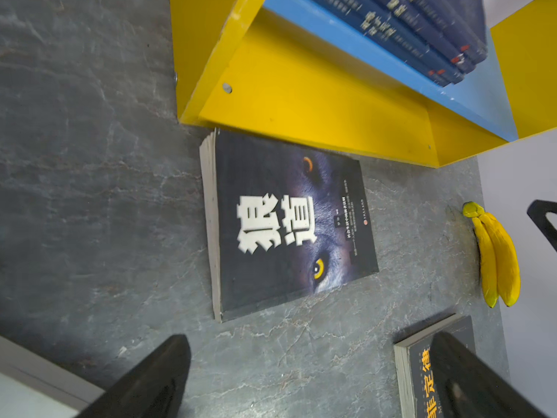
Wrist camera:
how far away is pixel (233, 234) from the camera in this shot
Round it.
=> 21 centimetres
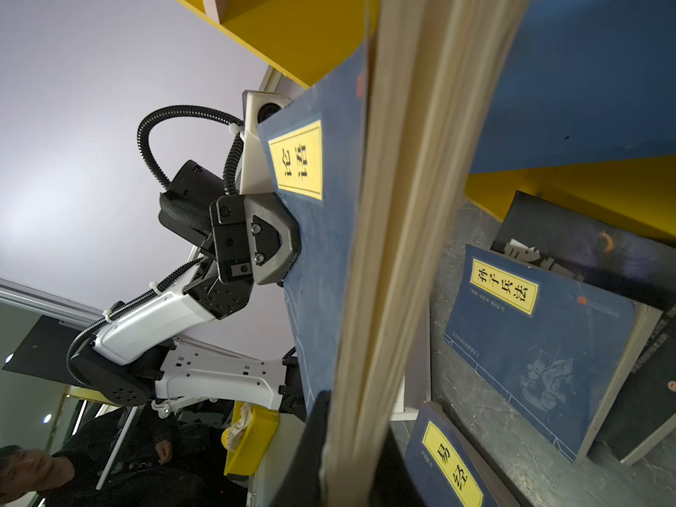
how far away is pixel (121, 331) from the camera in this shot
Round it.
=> 38 centimetres
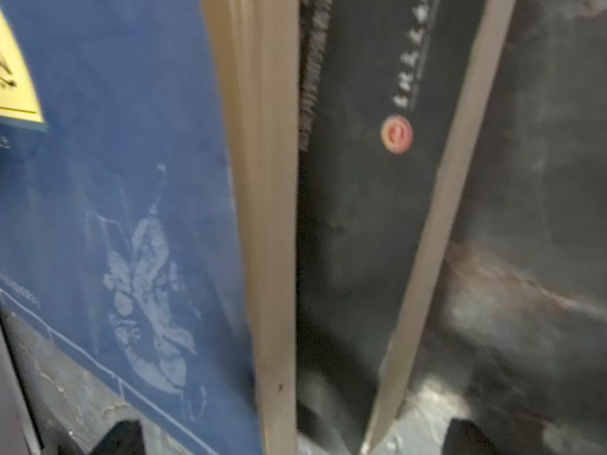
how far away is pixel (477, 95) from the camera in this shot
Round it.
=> 8 centimetres
